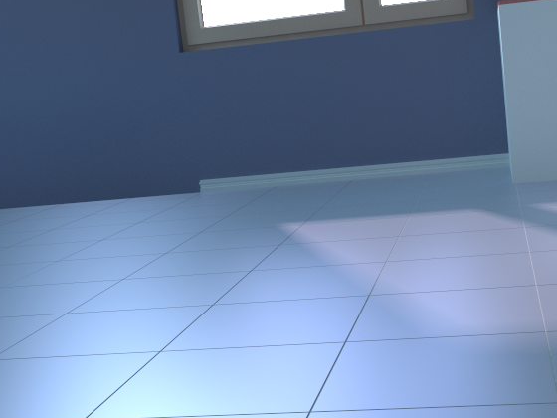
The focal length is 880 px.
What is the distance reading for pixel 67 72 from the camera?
4615 mm

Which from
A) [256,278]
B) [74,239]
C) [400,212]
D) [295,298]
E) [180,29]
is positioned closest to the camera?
[295,298]

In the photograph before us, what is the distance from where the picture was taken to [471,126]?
4.18 meters

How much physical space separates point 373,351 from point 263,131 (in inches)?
112

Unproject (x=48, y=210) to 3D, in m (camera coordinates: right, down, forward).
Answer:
(-1.15, 0.01, 4.53)

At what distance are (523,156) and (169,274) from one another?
168 cm

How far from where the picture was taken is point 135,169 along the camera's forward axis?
4.62m

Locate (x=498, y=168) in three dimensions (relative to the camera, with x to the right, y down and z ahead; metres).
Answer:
(1.05, -0.19, 4.13)

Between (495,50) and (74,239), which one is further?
(495,50)

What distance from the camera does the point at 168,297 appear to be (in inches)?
91.5

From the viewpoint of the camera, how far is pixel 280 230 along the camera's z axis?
10.3 ft

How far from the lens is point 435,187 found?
12.3 ft

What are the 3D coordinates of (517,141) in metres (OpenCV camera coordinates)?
(0.98, -0.28, 3.56)

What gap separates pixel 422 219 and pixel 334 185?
1221 mm

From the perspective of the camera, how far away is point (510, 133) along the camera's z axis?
356 cm

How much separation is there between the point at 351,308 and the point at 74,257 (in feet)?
4.57

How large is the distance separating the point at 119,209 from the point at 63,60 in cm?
92

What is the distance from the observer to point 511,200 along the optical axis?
3.19 metres

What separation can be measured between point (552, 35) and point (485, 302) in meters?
1.90

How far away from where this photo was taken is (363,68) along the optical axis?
425 cm

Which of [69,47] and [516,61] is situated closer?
[516,61]

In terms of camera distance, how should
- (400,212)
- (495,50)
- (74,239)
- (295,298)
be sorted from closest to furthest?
1. (295,298)
2. (400,212)
3. (74,239)
4. (495,50)

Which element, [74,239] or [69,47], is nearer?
[74,239]
